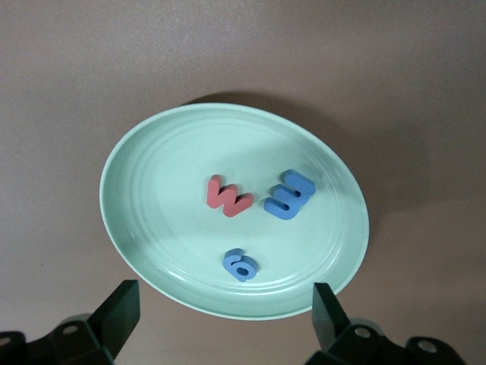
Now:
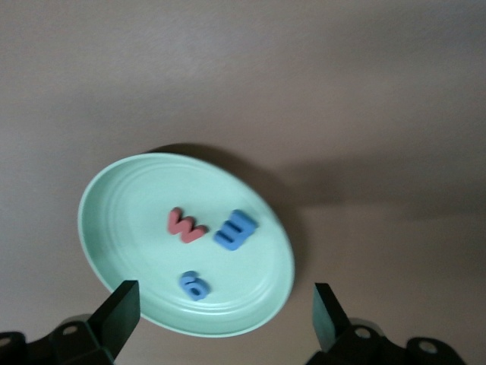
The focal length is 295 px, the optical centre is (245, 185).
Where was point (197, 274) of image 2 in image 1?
[244, 251]
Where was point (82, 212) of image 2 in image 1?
[103, 192]
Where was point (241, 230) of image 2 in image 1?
[298, 194]
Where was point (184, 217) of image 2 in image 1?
[226, 186]
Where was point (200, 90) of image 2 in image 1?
[241, 15]
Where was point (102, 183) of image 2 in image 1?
[124, 154]
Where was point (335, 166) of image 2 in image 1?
[419, 99]
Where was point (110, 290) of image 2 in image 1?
[145, 279]
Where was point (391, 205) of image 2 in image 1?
out of view
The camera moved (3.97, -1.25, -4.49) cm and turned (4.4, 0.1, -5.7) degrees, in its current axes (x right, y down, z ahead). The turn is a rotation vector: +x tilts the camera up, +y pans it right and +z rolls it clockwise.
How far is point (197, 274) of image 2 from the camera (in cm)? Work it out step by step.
Match in image 1: (244, 251)
Lens distortion: small
With the camera's turn undone = (244, 251) rotated by (-4.4, -0.1, 5.7) degrees = (236, 275)
Shift in x = 236 - 197 = 39 px
Pixels from centre = 236 - 245 = -9 px
Depth = (focal length * move right - pixels from centre * move ahead) / shift = (295 * 3.97 - (-9) * (-4.49)) / 39 = (1171.15 - 40.41) / 39 = 1130.74 / 39 = 29.0 cm
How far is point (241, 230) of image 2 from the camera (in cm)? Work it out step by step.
Match in image 1: (298, 194)
Lens distortion: small
With the camera's turn undone = (298, 194) rotated by (-4.4, -0.1, 5.7) degrees = (295, 222)
Shift in x = 295 - 241 = 54 px
Pixels from centre = 295 - 245 = 50 px
Depth = (focal length * move right - pixels from centre * move ahead) / shift = (295 * 3.97 - 50 * (-4.49)) / 54 = (1171.15 - (-224.5)) / 54 = 1395.65 / 54 = 25.8 cm
